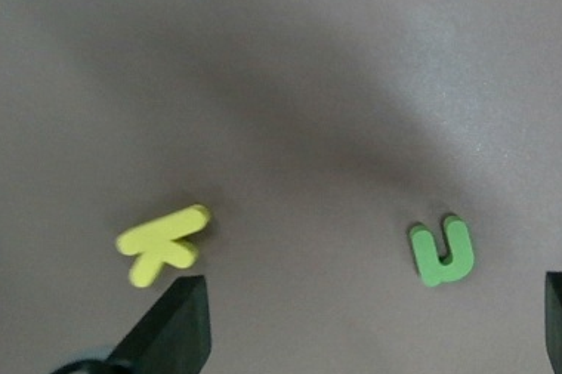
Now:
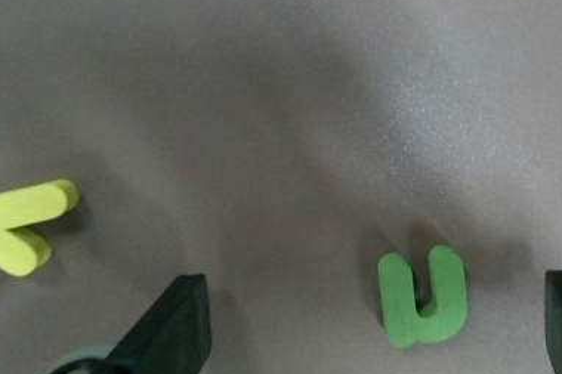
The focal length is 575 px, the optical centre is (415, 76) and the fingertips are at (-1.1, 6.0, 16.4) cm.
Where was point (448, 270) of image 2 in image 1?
[458, 233]
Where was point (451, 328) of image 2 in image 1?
[465, 270]
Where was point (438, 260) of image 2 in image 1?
[450, 227]
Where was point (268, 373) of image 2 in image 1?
[346, 312]
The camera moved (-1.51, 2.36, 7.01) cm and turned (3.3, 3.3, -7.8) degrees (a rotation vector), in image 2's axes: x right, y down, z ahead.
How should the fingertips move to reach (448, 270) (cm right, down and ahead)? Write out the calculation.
Match in image 1: (458, 233)
Lens distortion: small
Corrected for the turn = (458, 233) rotated by (-3.3, -3.3, 7.8) degrees = (401, 271)
Parallax in x = 401 - 448 = -47 px
Pixels from centre = 401 - 415 = -14 px
Depth = (focal length · move right - pixels from centre · move ahead) / parallax = (575 · (-1.51) - (-14) · 7.01) / (-47) = (-868.25 - (-98.14)) / (-47) = -770.11 / (-47) = 16.4 cm
Right of the camera = (x - centre x) · depth / focal length = (448 - 415) · 16.4 / 575 = 0.9 cm
Down from the camera = (y - centre y) · depth / focal length = (270 - 76) · 16.4 / 575 = 5.5 cm
Offset = (right, down, depth) - fingertips = (0.9, 5.5, 16.4) - (-1.1, 6.0, 16.4) = (2.0, -0.5, 0.0) cm
Between the fingers? maybe
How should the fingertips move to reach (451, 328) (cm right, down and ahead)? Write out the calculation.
Match in image 1: (465, 270)
Lens distortion: small
Corrected for the turn = (465, 270) rotated by (-3.3, -3.3, 7.8) degrees = (403, 310)
Parallax in x = 403 - 451 = -48 px
Pixels from centre = 403 - 415 = -12 px
Depth = (focal length · move right - pixels from centre · move ahead) / parallax = (575 · (-1.51) - (-12) · 7.01) / (-48) = (-868.25 - (-84.12)) / (-48) = -784.13 / (-48) = 16.3 cm
Right of the camera = (x - centre x) · depth / focal length = (451 - 415) · 16.3 / 575 = 1.0 cm
Down from the camera = (y - centre y) · depth / focal length = (328 - 76) · 16.3 / 575 = 7.1 cm
Offset = (right, down, depth) - fingertips = (1.0, 7.1, 16.3) - (-1.1, 6.0, 16.4) = (2.1, 1.1, -0.1) cm
Between the fingers? maybe
